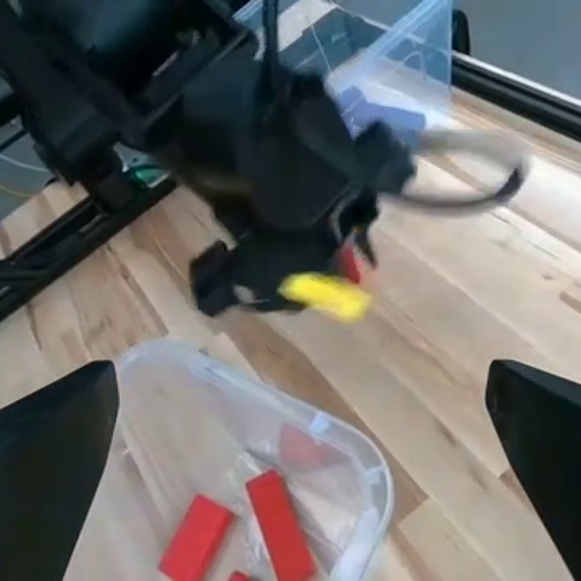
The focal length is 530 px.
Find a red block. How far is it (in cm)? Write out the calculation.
Location: (197, 538)
Edge pixels: (175, 531), (214, 551)
Apparent size = sqrt((214 - 175)^2 + (551 - 531)^2) = 44 px
Actual size ≈ 3.3 cm
Depth = focal length * actual size / apparent size = 530 * 3.3 / 44 = 39.8 cm
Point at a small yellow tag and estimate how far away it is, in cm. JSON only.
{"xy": [326, 292], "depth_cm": 30.9}
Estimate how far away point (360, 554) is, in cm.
22.6
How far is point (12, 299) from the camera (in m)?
0.619
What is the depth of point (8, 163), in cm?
254.5
